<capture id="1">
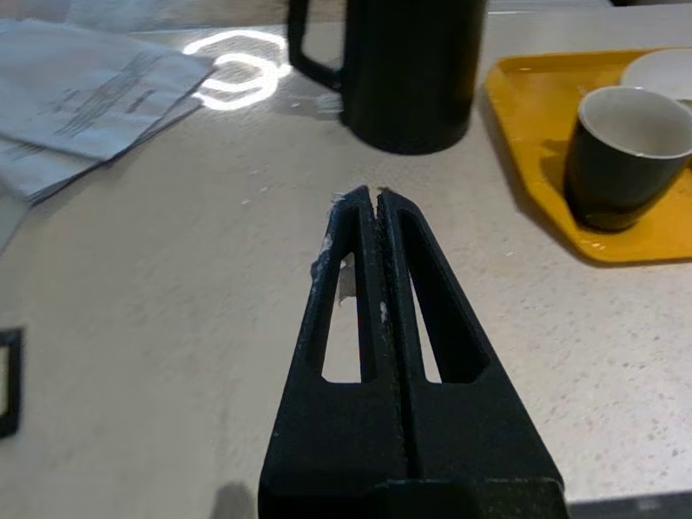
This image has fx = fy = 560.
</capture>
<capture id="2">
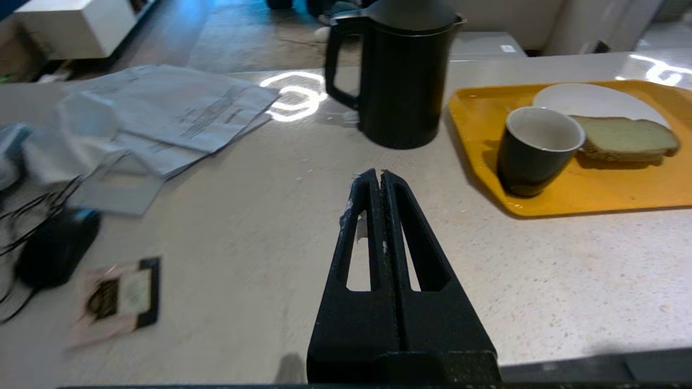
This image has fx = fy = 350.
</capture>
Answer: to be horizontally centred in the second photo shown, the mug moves left.
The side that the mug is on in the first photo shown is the right.
